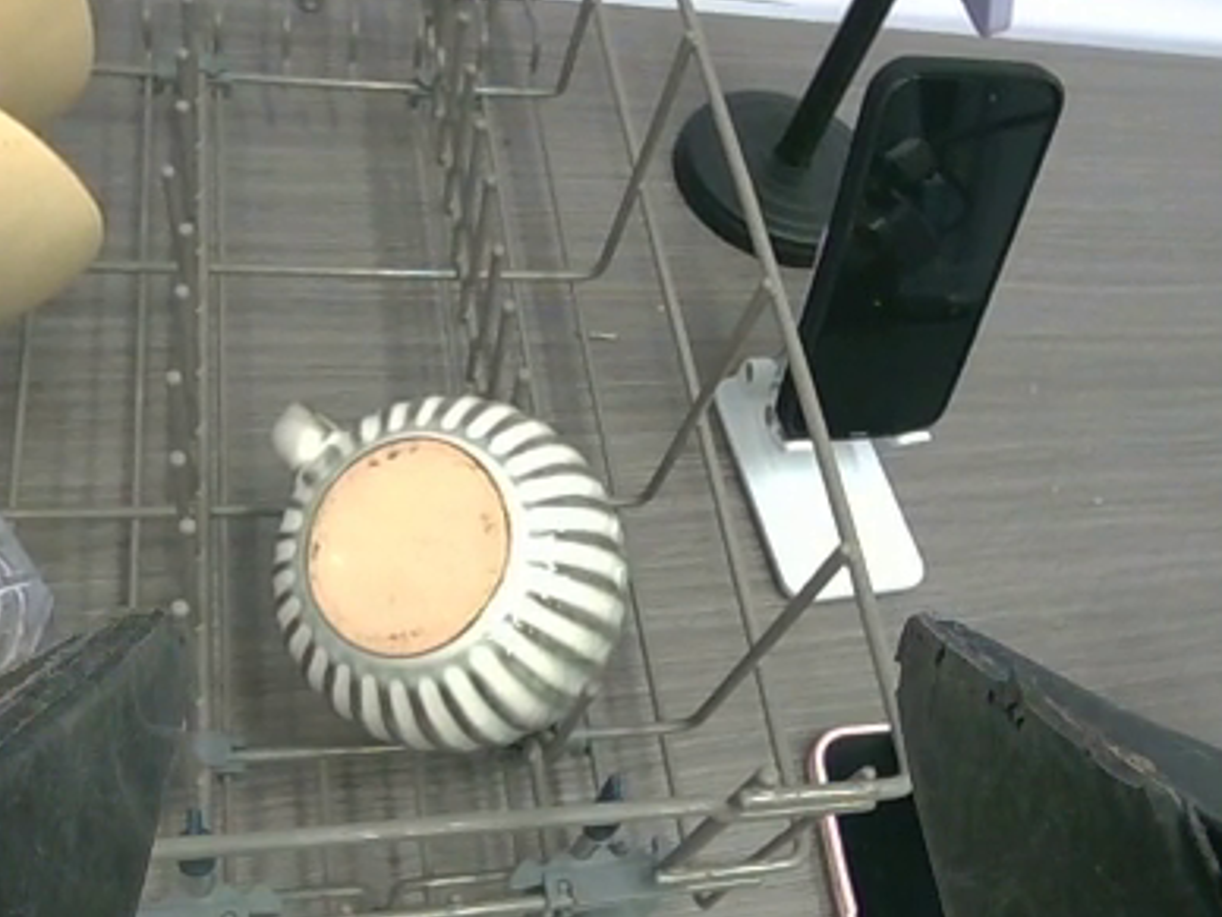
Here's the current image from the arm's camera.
- Along the camera axes (x right, y down, z forward), how far is the phone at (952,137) from the camera in each direction? Give signed values in centimeters.
= 13.0, -11.8, 41.4
